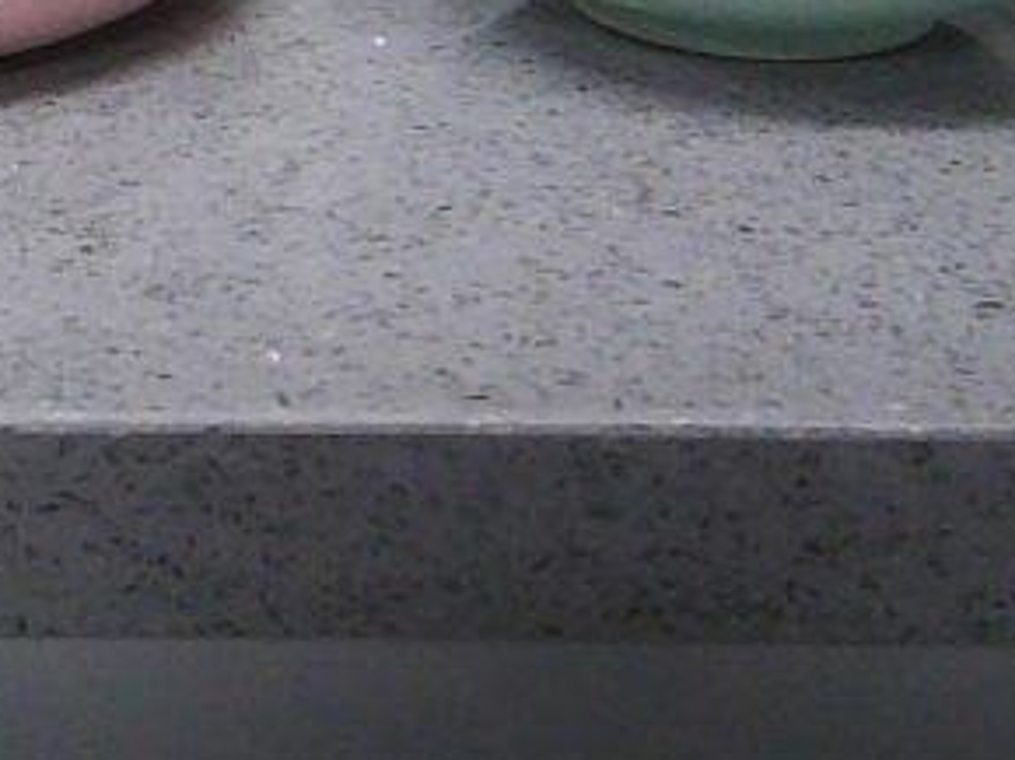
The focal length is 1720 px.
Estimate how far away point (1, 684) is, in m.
0.293
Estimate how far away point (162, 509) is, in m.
0.256
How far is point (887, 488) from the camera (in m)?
0.254
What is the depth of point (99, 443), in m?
0.251
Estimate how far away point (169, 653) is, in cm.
29.1
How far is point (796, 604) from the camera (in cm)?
26.2
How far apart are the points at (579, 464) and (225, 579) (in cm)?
5.6
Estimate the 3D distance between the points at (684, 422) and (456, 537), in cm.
3.8
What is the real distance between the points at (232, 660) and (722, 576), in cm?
8.4
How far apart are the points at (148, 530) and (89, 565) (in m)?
0.011
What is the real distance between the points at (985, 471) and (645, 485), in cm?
4.9
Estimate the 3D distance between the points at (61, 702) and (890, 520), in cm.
14.0
